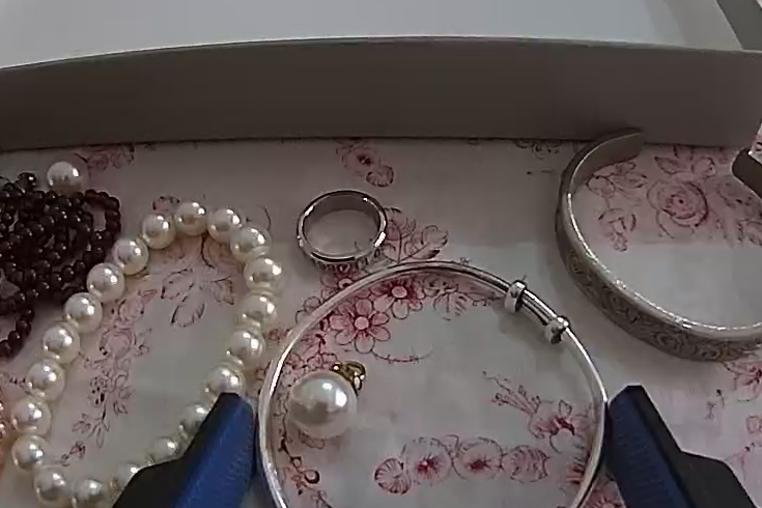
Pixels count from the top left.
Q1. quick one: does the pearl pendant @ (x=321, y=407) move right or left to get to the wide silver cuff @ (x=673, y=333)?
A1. Right.

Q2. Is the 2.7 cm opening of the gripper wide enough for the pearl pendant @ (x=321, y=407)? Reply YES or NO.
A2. YES.

